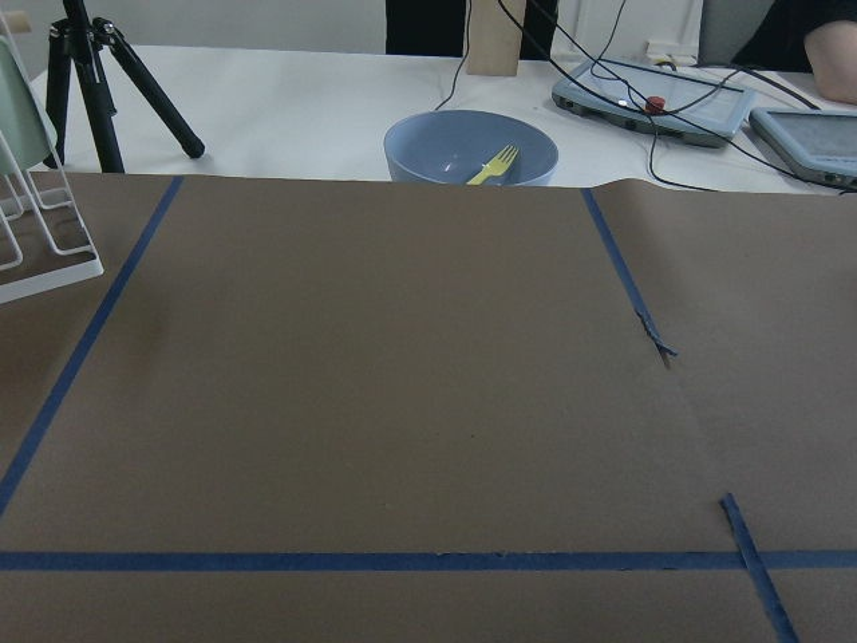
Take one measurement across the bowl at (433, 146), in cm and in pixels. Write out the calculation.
Physical span ≈ 19.4 cm
Edge pixels: (383, 144), (556, 149)
Span in pixels = √((556 − 383)² + (149 − 144)²) = 173 px
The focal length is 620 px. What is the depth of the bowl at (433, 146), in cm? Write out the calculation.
Depth = focal length × physical span ÷ span in pixels = 620 × 19.4 ÷ 173 = 69.5 cm
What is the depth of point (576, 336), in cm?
45.5
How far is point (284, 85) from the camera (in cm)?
105.0
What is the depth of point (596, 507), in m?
0.348
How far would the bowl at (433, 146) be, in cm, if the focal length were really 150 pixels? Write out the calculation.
Depth = focal length × physical span ÷ span in pixels = 150 × 19.4 ÷ 173 = 16.8 cm
